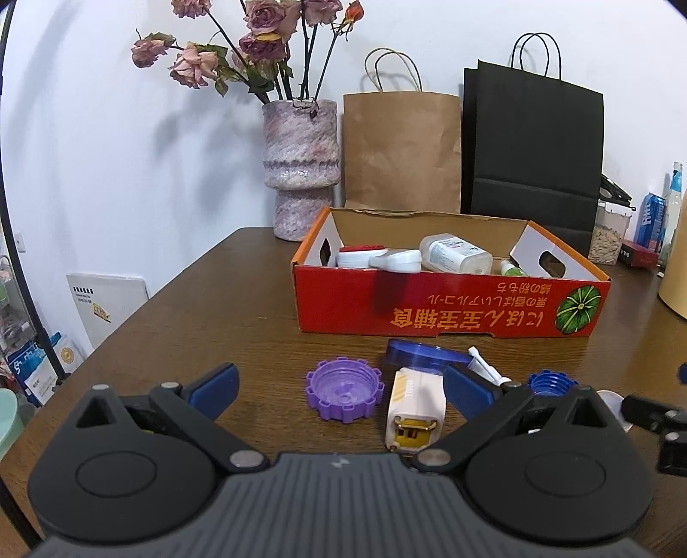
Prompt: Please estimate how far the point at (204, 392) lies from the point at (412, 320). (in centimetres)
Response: They're about 21.0 cm apart.

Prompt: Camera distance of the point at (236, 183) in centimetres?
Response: 61.9 cm or so.

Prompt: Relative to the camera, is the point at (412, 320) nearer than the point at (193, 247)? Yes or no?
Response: Yes.

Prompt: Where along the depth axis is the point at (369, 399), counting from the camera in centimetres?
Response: The depth is 20.1 cm.

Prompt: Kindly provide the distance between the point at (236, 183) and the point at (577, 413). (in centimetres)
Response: Approximately 66.9 cm.

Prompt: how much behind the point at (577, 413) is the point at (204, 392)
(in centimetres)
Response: That's about 2.7 cm.

